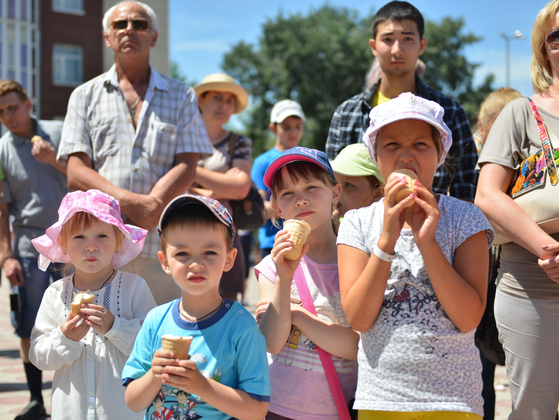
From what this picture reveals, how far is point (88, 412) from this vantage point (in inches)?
99.1

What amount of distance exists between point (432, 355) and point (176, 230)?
43.8 inches

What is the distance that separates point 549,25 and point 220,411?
265cm

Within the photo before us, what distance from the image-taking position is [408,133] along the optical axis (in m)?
2.16

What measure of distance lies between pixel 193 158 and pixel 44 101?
2685 centimetres

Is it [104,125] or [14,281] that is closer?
[104,125]

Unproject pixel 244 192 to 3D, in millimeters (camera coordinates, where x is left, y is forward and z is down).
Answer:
(319, 4727, -158)

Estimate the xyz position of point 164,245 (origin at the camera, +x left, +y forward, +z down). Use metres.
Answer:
(0.49, 2.23, 0.15)

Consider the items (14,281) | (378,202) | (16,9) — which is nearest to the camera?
(378,202)

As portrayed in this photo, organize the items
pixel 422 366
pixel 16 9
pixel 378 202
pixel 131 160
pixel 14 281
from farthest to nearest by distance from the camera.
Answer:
pixel 16 9 > pixel 14 281 > pixel 131 160 > pixel 378 202 > pixel 422 366

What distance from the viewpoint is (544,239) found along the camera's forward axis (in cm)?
254

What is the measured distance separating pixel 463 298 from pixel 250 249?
5.49 m

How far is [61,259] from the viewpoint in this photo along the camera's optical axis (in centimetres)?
284

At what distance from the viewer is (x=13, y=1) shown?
27258mm

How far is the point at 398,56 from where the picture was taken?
11.8 ft

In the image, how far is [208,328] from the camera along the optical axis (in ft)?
6.82

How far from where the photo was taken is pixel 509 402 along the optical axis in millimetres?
4647

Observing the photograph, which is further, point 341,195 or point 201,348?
point 341,195

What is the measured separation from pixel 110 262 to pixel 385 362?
1.57m

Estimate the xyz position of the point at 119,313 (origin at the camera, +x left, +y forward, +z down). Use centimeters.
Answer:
(81, 264, 53)

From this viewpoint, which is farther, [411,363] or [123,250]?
[123,250]

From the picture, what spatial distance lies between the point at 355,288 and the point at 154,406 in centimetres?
93

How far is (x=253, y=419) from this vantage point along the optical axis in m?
1.98
